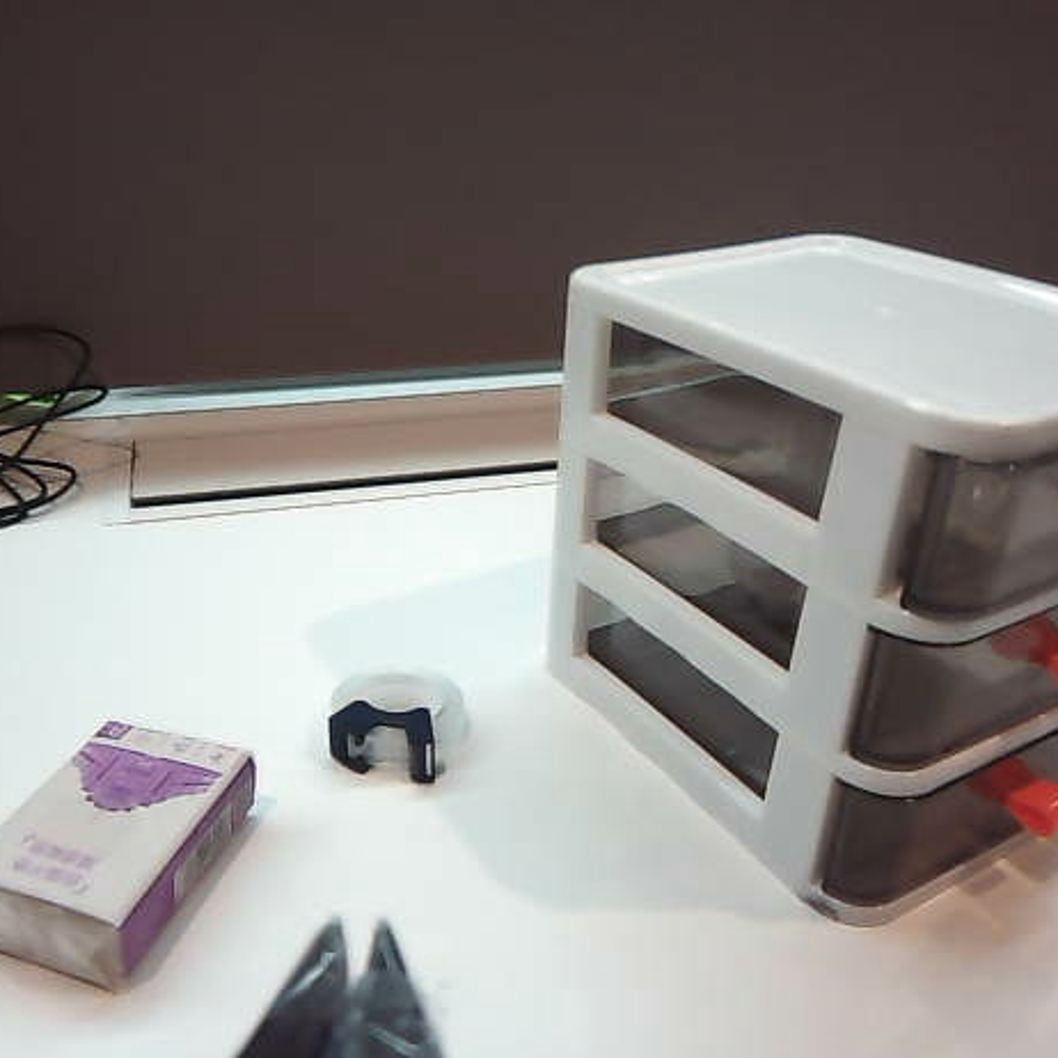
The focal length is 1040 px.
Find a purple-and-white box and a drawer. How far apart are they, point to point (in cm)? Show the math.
Purple-and-white box: pixel (113, 848), depth ~ 29.2 cm
Drawer: pixel (855, 550), depth ~ 26.6 cm
Gap in the image plane ~ 21.5 cm
Depth gap = 29.2 - 26.6 = 2.6 cm
Distance = sqrt(gap in the image plane**2 + depth gap**2) = sqrt(21.5**2 + 2.6**2) = 21.7 cm
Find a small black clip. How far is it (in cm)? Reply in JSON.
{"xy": [385, 729], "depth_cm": 35.9}
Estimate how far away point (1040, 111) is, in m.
0.684
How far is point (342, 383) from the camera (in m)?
0.681
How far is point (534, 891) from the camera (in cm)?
31.7
